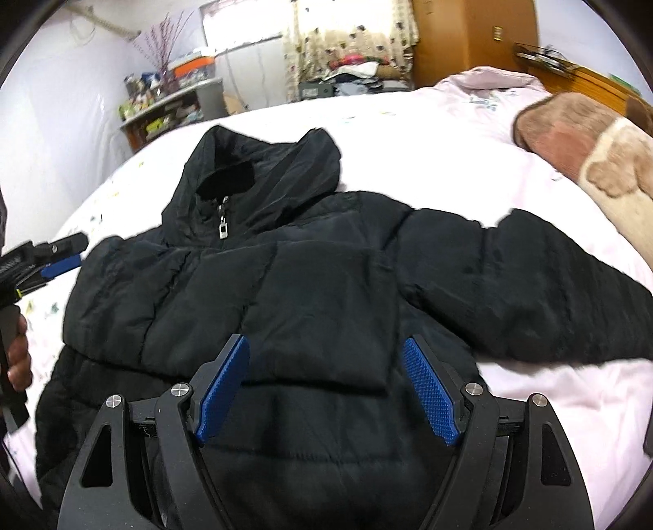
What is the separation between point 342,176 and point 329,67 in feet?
4.82

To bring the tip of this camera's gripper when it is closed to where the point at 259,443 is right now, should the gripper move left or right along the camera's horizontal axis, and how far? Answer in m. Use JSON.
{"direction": "left", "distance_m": 0.038}

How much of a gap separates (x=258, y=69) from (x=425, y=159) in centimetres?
168.1

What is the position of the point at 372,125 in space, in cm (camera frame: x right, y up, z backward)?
(11.2, 34.3, -50.4)

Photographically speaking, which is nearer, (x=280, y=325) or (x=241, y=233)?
(x=280, y=325)

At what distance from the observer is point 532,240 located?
0.16 meters

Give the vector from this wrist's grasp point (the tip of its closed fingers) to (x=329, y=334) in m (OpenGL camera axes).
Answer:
(0.003, -0.005, -0.035)

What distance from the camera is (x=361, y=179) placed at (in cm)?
33.6

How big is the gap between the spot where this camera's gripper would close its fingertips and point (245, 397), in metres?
0.07

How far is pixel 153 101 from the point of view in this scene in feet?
3.73

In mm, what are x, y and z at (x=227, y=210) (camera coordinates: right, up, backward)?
(-113, 73, -272)

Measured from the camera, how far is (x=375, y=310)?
0.17 m

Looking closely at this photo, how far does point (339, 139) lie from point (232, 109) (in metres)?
1.47

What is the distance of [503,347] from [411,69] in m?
1.84

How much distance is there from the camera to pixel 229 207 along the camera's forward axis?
27.1 cm

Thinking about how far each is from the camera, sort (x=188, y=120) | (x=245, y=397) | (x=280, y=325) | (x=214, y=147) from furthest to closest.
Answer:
(x=188, y=120), (x=214, y=147), (x=280, y=325), (x=245, y=397)

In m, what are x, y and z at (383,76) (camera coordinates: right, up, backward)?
(0.357, 1.176, -1.129)

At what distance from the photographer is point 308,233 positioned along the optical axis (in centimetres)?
23.1

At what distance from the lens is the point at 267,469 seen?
0.10 m

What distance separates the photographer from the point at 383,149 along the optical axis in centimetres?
40.0

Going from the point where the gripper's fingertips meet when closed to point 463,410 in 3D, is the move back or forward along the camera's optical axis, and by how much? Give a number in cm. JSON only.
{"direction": "back", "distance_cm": 6.6}

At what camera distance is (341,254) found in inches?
8.34

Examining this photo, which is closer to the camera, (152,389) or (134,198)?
(152,389)

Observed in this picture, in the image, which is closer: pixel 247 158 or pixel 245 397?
pixel 245 397

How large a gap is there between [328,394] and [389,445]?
4.8cm

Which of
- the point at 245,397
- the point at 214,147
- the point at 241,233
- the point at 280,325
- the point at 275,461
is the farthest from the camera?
the point at 214,147

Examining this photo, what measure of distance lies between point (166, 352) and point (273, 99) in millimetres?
1879
